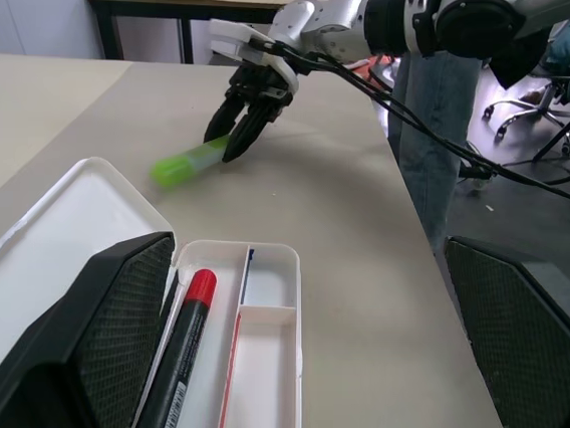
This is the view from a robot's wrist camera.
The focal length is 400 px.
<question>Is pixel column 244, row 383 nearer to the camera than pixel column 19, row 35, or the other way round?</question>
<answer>Pixel column 244, row 383.</answer>
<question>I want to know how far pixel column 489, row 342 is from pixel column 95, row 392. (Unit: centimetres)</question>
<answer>7.4cm.</answer>
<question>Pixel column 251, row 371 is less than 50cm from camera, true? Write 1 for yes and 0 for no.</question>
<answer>1</answer>
